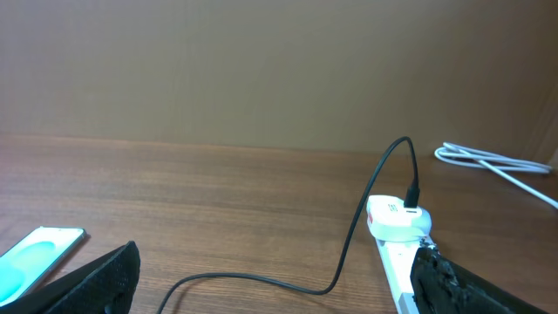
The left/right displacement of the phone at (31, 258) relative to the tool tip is 0.28 metres to the left.
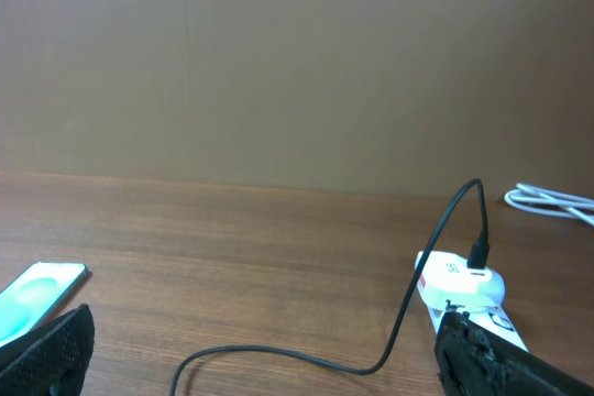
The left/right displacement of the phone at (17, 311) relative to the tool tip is 0.24 metres to the left.
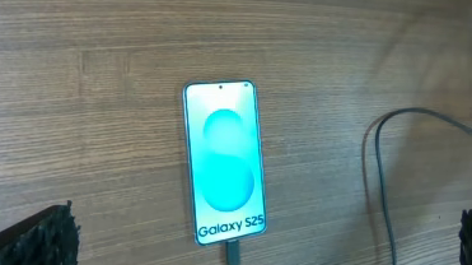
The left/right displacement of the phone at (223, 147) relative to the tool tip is 0.05 metres to the left.
